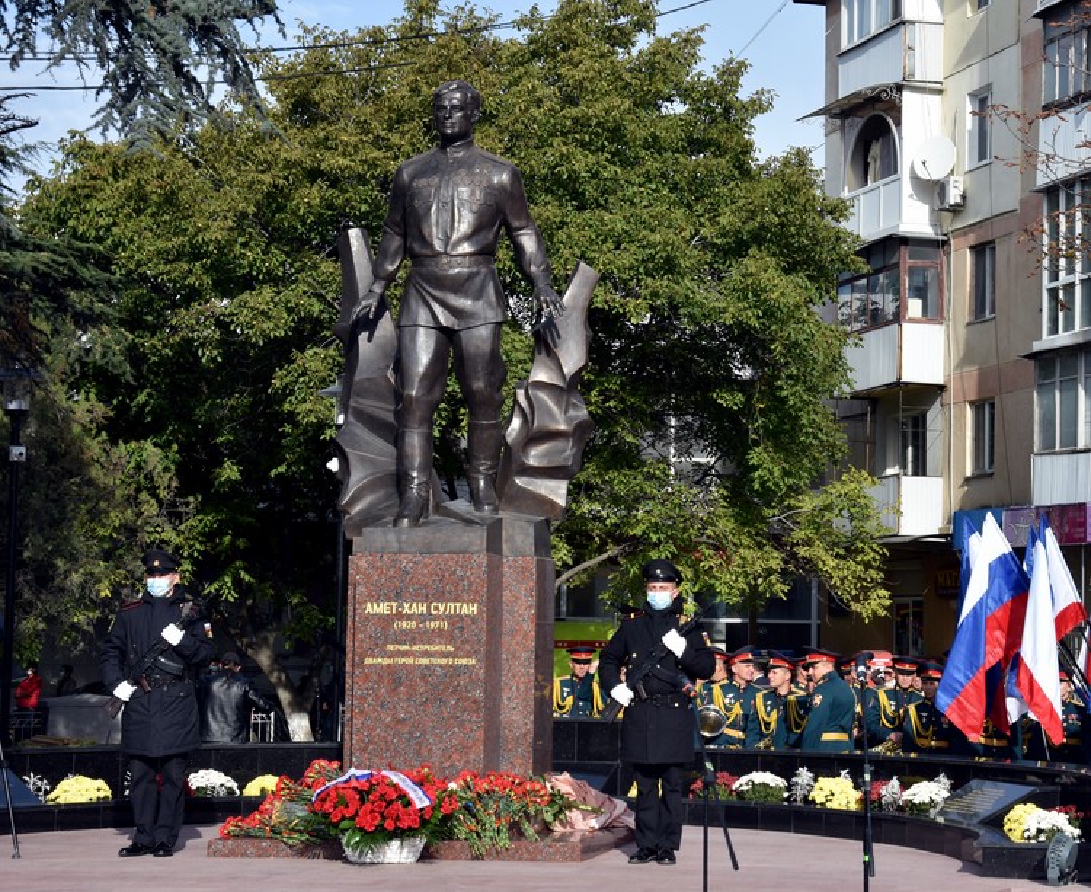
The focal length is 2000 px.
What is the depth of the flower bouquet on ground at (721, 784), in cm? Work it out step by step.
Opposite edges: (690, 784), (733, 786)
Physical size ~ 34.6 cm
Size in pixels = sqrt((733 - 690)**2 + (786 - 784)**2) = 43 px
Depth = focal length * physical size / size in pixels = 2000 * 34.6 / 43 = 1609.3 cm
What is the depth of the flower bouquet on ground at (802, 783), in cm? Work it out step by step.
Opposite edges: (807, 769), (793, 803)
Physical size ~ 29.7 cm
Size in pixels = sqrt((807 - 793)**2 + (803 - 769)**2) = 37 px
Depth = focal length * physical size / size in pixels = 2000 * 29.7 / 37 = 1605.4 cm
